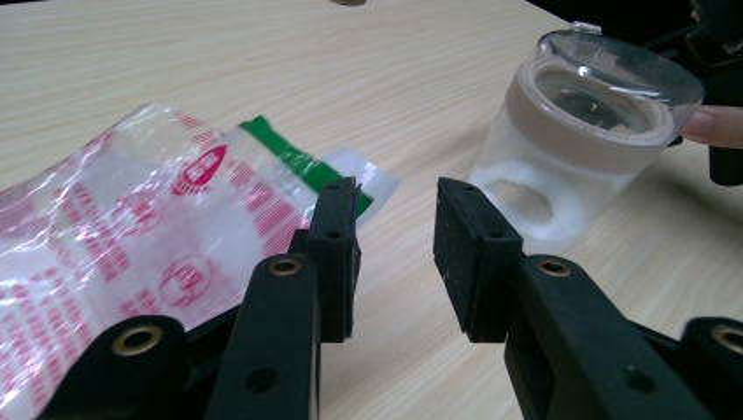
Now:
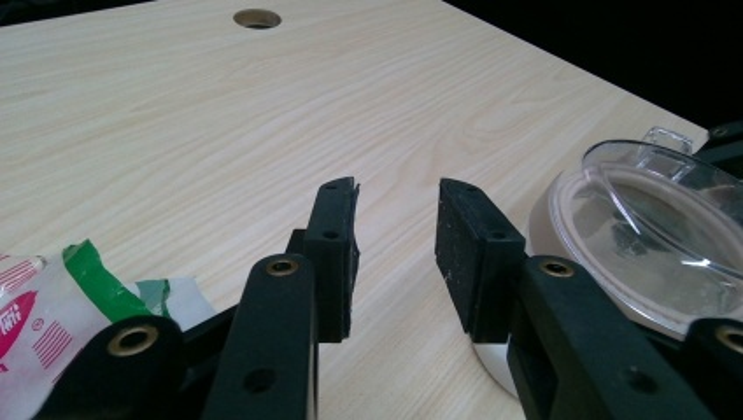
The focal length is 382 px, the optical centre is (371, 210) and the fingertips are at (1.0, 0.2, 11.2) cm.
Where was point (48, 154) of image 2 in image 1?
[185, 86]
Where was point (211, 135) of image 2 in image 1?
[310, 84]
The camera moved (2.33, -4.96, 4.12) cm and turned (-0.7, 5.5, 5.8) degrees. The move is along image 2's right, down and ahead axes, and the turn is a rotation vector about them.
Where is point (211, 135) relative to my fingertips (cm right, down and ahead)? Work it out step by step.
Same point in image 1: (310, 84)
Lens distortion: small
Corrected for the turn = (310, 84) rotated by (0.7, -5.5, -5.8) degrees = (258, 85)
Disparity in y = 85 - 135 = -50 px
Pixels from centre = 85 - 210 = -125 px
Depth = (focal length · move down - pixels from centre · move ahead) / disparity = (382 · (-4.96) - (-125) · 4.12) / (-50) = (-1894.72 - (-515)) / (-50) = -1379.72 / (-50) = 27.6 cm
Right of the camera ≈ -11.7 cm
Down from the camera ≈ -5.5 cm
From the fingertips = (right, down, depth) - fingertips = (-11.7, -5.5, 27.6) - (1.0, 0.2, 11.2) = (-12.7, -5.7, 16.4) cm
Between the fingers? no
